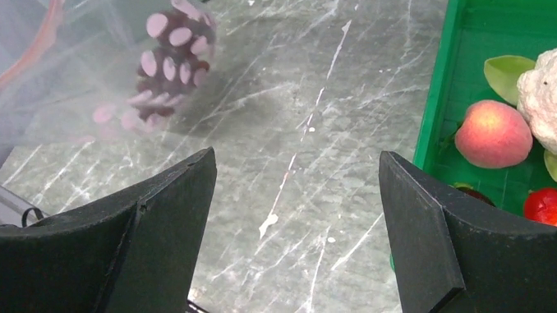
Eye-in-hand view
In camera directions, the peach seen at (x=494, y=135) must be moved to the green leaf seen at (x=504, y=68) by 0.04 m right, 0.07 m up and 0.06 m forward.
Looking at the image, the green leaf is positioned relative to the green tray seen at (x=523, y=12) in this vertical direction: down.
